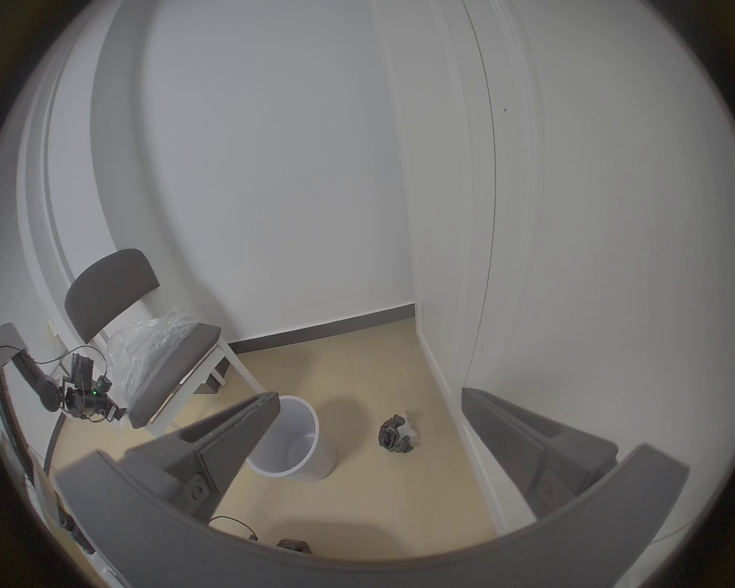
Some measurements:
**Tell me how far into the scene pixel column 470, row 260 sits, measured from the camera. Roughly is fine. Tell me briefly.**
The camera sees pixel column 470, row 260 at a depth of 0.31 m.

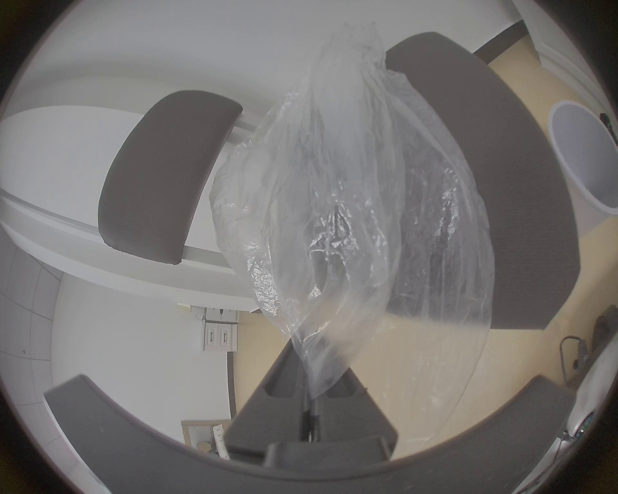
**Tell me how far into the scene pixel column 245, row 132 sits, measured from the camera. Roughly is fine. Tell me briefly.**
The camera sees pixel column 245, row 132 at a depth of 0.35 m.

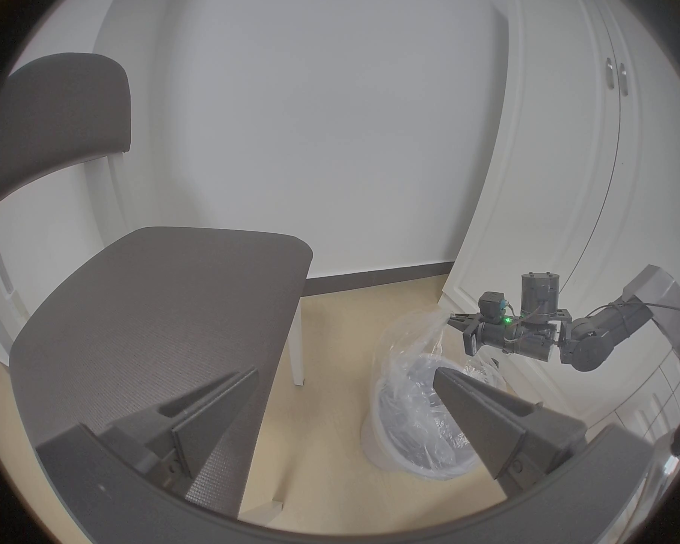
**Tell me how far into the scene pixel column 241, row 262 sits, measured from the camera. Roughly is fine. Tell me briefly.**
The camera sees pixel column 241, row 262 at a depth of 0.21 m.

